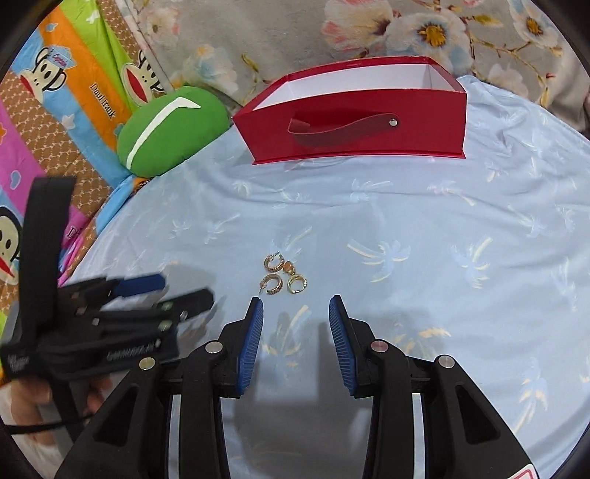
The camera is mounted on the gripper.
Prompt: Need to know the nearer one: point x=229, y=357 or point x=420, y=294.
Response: Point x=229, y=357

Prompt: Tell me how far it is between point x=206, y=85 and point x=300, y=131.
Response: Roughly 20.9 inches

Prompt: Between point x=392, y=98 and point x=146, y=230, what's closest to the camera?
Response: Point x=392, y=98

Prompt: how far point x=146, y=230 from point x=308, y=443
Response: Roughly 15.1 inches

